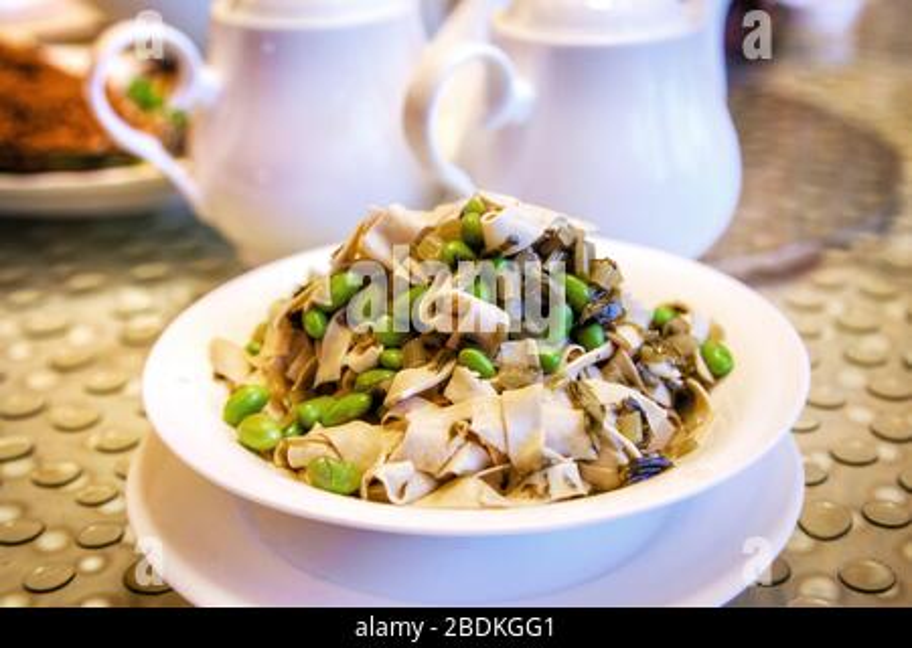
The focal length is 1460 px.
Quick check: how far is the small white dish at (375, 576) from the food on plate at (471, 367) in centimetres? 5.9
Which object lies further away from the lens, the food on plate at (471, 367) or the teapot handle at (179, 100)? teapot handle
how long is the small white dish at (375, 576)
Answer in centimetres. 15.4
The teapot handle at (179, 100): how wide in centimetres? 4.2
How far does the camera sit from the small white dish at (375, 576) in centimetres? 34.5
